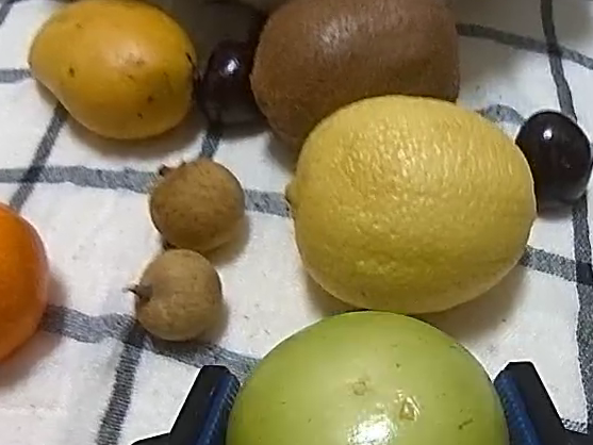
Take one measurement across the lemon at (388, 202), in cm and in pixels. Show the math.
Real size ~ 5.9 cm
Opposite edges: (286, 191), (533, 218)
Size in pixels = sqrt((533 - 286)**2 + (218 - 191)**2) = 248 px
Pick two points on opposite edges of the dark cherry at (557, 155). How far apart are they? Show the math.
Real size ~ 2.8 cm
Opposite edges: (541, 112), (574, 201)
Size in pixels = sqrt((574 - 541)**2 + (201 - 112)**2) = 95 px
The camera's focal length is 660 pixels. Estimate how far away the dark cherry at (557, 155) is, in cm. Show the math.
Distance from the camera = focal length * real size / size in pixels = 660 * 2.8 / 95 = 19.5 cm
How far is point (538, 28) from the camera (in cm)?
26.0
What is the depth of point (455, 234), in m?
0.143
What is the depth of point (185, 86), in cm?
19.7
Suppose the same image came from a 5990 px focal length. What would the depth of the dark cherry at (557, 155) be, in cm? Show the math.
Distance from the camera = focal length * real size / size in pixels = 5990 * 2.8 / 95 = 176.5 cm
